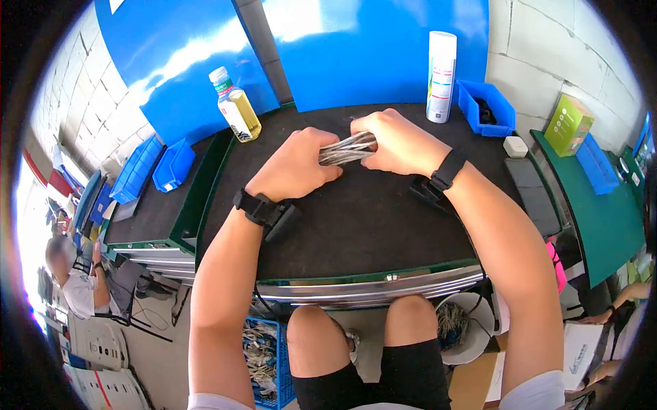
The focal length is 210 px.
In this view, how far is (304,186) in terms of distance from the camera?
0.272 meters

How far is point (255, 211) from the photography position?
238 millimetres

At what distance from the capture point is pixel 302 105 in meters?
0.481

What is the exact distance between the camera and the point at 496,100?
1.074ft

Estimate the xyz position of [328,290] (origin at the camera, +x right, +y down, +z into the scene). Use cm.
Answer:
(-2.7, 18.6, 44.5)

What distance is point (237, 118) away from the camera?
0.419 metres

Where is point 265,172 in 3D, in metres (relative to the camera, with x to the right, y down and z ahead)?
(-0.094, -0.044, 0.254)

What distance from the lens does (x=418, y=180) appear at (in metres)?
0.281

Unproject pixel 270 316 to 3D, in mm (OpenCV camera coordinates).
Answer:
(-341, 532, 888)

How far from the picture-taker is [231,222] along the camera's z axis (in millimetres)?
238

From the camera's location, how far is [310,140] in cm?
26.6

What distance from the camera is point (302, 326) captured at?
0.457m
